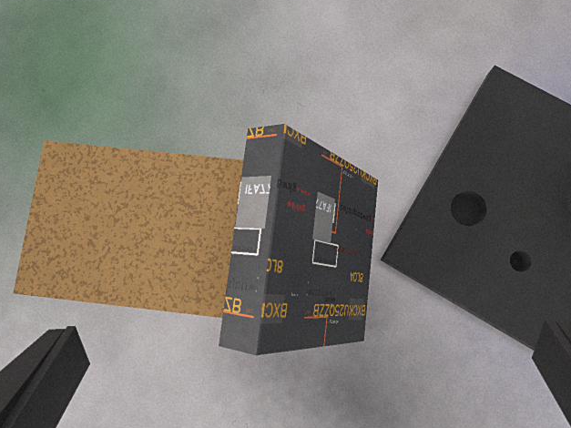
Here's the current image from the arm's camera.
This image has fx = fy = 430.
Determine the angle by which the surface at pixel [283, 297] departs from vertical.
roughly 31°
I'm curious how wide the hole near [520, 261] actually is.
roughly 0.4 in
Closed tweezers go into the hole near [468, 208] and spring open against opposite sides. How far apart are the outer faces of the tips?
roughly 0.7 in
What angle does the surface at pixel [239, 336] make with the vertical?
roughly 59°
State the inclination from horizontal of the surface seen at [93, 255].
roughly 0°
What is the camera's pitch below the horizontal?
roughly 80°
